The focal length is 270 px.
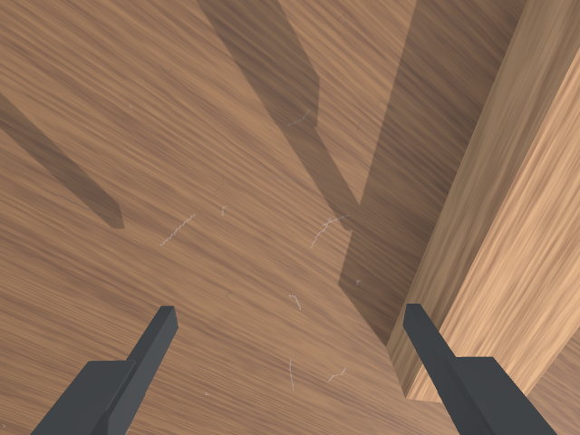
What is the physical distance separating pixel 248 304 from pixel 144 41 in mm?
130

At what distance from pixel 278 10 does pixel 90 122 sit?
89 millimetres

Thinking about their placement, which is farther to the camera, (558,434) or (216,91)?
(558,434)

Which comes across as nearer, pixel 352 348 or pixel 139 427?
pixel 352 348

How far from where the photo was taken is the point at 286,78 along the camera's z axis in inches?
4.28

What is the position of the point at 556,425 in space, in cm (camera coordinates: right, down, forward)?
(19.0, 14.8, 19.4)

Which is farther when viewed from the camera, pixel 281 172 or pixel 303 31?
pixel 281 172

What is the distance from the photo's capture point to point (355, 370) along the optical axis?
0.173 metres

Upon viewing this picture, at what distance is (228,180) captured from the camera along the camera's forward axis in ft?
0.410

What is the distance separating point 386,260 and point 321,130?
74 millimetres

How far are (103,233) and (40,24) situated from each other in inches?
3.42

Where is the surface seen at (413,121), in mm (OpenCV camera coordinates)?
(52, -40, 115)

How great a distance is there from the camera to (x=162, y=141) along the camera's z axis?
11.8 cm

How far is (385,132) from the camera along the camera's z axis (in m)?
0.117

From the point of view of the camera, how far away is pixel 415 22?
10.1 centimetres

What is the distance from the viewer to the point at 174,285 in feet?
0.486

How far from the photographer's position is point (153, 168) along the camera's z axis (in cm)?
12.3
